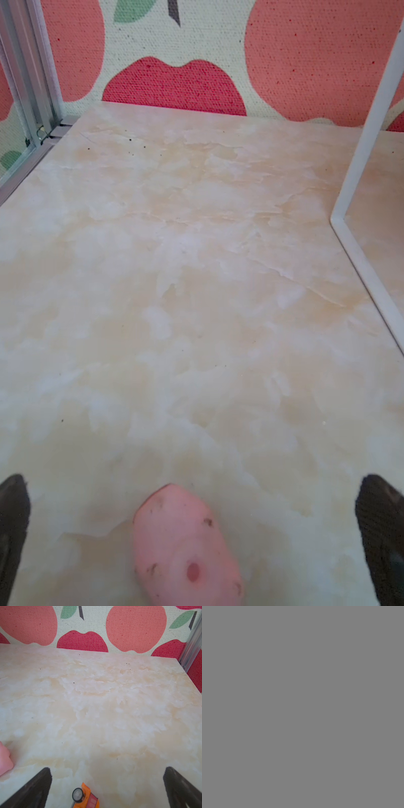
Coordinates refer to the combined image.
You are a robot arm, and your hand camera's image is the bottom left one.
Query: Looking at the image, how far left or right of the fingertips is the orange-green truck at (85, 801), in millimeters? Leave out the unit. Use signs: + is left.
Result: 21
